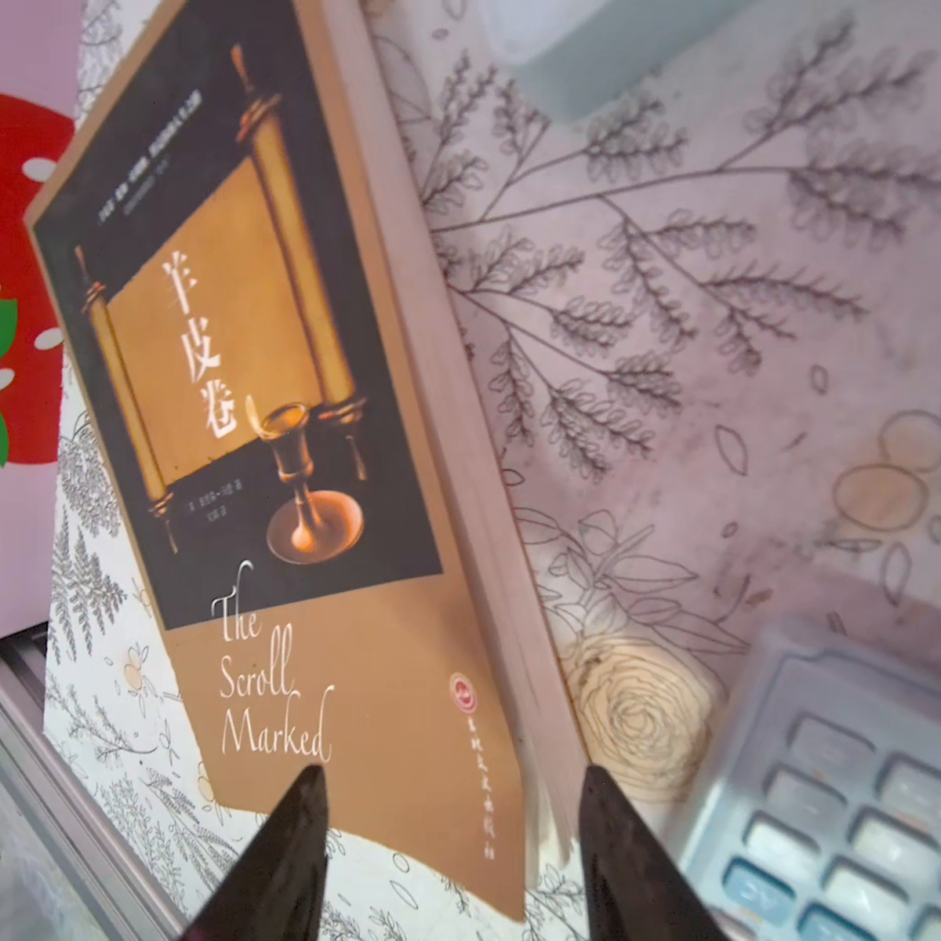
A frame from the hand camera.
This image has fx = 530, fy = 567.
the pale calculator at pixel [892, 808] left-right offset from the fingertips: Right by 7.3 centimetres.
